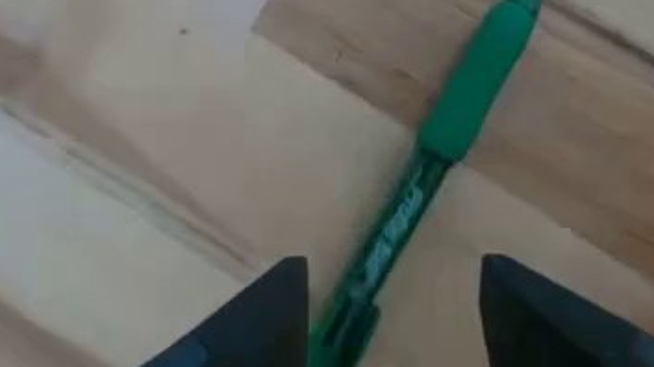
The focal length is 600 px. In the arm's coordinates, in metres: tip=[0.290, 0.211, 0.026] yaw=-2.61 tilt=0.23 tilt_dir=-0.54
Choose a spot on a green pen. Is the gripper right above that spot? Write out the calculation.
Green pen: pixel (436, 177)
Where the gripper would land: (405, 236)
Offset right in the picture: about 0.007 m
Offset up in the picture: about 0.013 m
Picture right, in the arm's axes = (cos(yaw), sin(yaw)) = (cos(-2.61), sin(-2.61)) = (-0.862, -0.507)
Picture up, in the arm's axes = (-sin(yaw), cos(yaw)) = (0.507, -0.862)
Move = offset right * picture right + offset up * picture up = 0.007 * (-0.862, -0.507) + 0.013 * (0.507, -0.862) = (0.001, -0.015) m
Goal = tip + move = (0.290, 0.211) + (0.001, -0.015) = (0.291, 0.196) m
Length of the move = sqrt(0.001^2 + (-0.015)^2) = 0.015 m
Lined up (within 0.02 m)? 0.015 < 0.02, so yes
